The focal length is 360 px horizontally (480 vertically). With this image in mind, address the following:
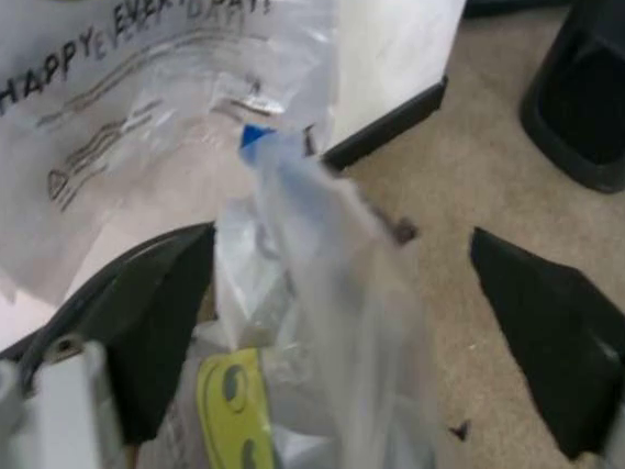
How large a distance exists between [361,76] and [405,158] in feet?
0.576

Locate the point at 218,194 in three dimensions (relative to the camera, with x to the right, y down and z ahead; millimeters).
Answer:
(-124, -39, 476)

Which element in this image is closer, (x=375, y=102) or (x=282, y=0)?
(x=282, y=0)

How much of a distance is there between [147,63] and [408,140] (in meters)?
0.496

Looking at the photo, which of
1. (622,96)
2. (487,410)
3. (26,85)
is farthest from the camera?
(622,96)

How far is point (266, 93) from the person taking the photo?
1.045 feet

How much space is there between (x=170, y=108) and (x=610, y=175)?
710mm

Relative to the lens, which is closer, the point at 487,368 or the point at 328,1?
the point at 328,1

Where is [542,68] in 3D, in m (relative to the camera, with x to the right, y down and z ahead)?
(0.428, -0.231, 0.665)

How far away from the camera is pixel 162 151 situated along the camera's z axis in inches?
13.06

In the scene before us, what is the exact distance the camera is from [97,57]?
254mm

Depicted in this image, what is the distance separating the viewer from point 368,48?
1.640 feet

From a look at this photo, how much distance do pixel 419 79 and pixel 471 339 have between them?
0.339m

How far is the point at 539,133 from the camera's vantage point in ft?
2.197

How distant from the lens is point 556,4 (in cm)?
88.7

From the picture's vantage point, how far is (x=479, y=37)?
84.0 cm

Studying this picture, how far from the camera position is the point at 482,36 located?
84.4cm

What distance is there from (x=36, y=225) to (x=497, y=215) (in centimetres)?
62.1

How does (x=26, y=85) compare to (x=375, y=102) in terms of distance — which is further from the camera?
(x=375, y=102)

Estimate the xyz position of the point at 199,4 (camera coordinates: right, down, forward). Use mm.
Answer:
(-90, -138, 288)

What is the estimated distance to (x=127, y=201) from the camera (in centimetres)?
39.4

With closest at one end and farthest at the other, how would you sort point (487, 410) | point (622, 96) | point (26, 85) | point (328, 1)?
point (26, 85)
point (328, 1)
point (487, 410)
point (622, 96)

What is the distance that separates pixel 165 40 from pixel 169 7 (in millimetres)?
19
